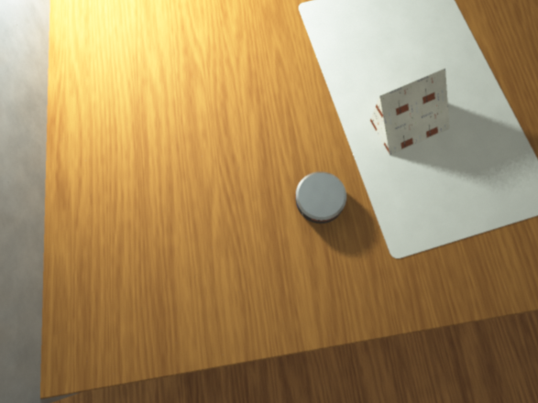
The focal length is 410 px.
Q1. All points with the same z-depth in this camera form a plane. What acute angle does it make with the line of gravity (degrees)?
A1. 74

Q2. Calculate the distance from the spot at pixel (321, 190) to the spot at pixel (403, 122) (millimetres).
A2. 192

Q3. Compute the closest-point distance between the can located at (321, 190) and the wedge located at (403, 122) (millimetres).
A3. 110

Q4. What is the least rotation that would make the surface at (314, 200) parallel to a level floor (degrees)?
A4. 0

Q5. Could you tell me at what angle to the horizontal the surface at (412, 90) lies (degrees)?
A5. 50

